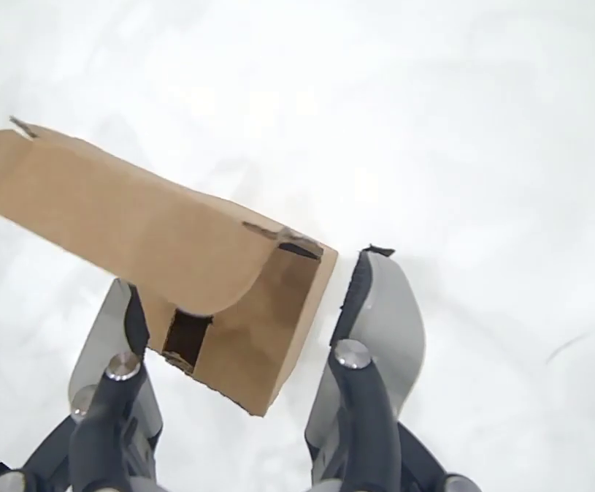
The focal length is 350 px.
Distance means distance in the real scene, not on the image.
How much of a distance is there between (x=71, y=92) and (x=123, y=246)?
27.1 centimetres

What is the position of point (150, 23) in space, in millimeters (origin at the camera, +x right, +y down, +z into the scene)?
(-106, -159, 247)

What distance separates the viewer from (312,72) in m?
0.226

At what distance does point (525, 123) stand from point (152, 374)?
0.289m

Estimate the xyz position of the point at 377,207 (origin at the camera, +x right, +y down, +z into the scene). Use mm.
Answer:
(44, -22, 219)

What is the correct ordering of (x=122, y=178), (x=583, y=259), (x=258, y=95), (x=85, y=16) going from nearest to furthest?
(x=122, y=178), (x=583, y=259), (x=258, y=95), (x=85, y=16)

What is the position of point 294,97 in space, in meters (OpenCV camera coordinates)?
(-0.004, -0.092, 0.228)

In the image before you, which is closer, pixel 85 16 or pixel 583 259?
pixel 583 259

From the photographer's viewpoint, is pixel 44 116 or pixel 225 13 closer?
pixel 225 13

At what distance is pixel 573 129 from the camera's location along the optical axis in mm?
200

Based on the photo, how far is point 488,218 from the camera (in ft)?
0.683

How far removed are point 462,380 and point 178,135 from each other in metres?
0.241

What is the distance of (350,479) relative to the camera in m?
0.060

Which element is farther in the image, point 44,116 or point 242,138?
point 44,116

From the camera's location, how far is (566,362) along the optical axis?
20.0 cm

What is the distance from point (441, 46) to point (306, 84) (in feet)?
0.253

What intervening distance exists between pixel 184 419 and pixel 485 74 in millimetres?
294

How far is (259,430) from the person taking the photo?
234 millimetres

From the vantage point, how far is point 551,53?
0.661ft

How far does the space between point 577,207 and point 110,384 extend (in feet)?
0.767

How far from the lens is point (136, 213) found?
70 mm

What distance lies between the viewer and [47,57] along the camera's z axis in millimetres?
266

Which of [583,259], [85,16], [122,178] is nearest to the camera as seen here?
[122,178]
